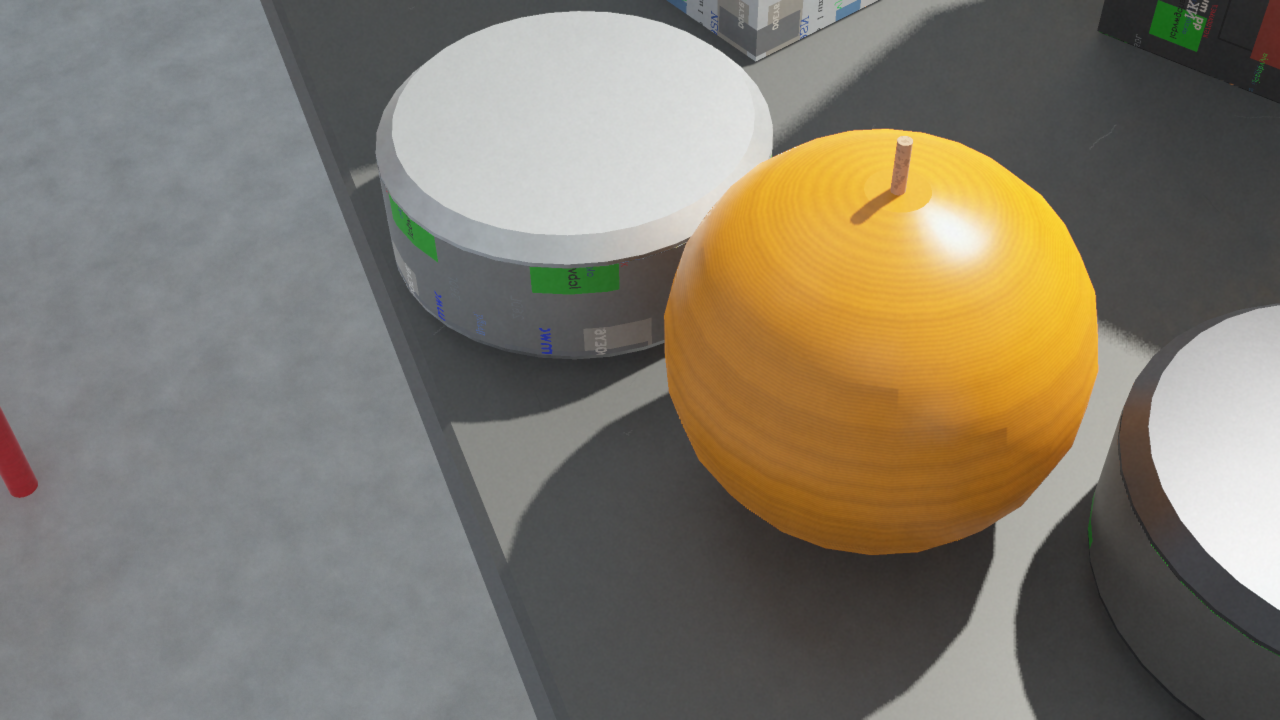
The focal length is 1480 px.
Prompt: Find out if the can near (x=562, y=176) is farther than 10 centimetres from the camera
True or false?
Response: True.

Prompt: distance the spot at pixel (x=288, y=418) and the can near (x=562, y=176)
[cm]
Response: 127.4 centimetres.

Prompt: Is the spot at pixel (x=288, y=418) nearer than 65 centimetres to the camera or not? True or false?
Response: False.

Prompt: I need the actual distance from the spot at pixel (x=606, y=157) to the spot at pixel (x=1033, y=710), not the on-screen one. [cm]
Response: 13.6 centimetres.

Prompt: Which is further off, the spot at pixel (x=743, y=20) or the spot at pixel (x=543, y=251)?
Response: The spot at pixel (x=743, y=20).

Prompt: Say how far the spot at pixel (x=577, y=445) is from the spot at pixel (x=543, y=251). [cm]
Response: 4.0 centimetres.

